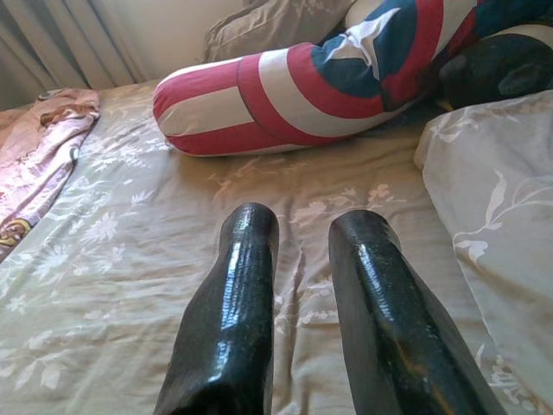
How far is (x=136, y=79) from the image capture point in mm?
1399

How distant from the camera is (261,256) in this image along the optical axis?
76mm

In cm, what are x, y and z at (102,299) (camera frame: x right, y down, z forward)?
(-26.8, 14.3, 52.4)

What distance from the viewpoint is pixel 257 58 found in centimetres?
67.0

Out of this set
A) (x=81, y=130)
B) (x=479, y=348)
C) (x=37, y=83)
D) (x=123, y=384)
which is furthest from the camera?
(x=37, y=83)

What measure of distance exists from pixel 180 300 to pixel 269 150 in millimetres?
357

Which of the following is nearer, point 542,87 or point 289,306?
point 289,306

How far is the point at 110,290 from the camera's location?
1.756ft

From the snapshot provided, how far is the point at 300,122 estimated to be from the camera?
0.65 meters

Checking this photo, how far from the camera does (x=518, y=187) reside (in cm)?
38.8

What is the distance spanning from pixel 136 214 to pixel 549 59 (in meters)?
0.76

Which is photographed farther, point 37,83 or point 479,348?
point 37,83

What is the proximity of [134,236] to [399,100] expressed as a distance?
552 millimetres

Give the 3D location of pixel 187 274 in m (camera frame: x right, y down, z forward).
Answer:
(-0.139, 0.106, 0.530)

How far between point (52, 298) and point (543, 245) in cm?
65.6

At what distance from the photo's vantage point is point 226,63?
69.1 centimetres

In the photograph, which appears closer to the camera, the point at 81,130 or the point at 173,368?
the point at 173,368

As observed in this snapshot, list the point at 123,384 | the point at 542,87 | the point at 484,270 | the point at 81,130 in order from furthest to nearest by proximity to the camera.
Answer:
1. the point at 81,130
2. the point at 542,87
3. the point at 123,384
4. the point at 484,270

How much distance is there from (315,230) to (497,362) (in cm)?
29.0

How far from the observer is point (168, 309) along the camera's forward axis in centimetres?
48.3

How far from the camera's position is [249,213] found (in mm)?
90

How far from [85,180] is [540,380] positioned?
888mm

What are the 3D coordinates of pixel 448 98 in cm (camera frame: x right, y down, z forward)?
(30.3, -19.2, 61.3)
